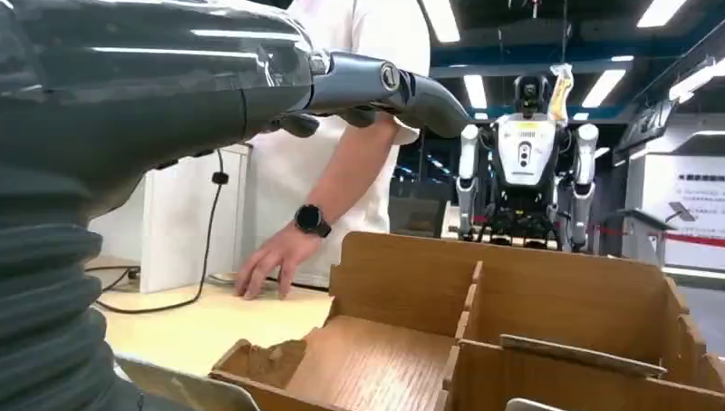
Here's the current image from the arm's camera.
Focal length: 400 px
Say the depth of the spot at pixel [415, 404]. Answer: around 20.2 cm
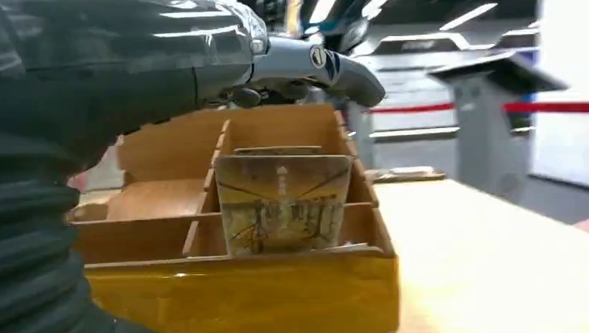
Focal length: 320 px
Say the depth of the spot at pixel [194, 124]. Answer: around 28.4 cm
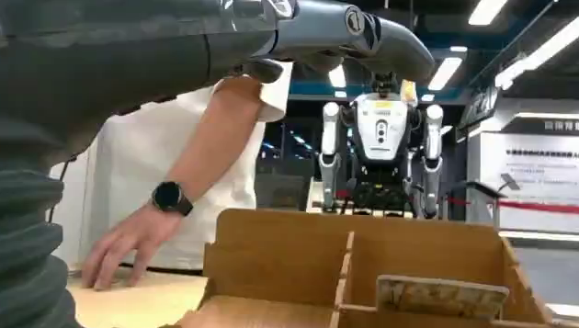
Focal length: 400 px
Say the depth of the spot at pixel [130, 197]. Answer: around 74.0 cm
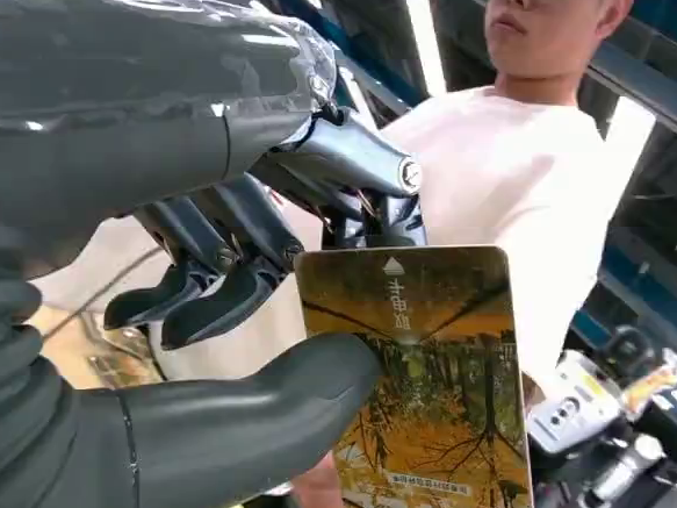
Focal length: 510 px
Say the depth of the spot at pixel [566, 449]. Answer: around 169.1 cm
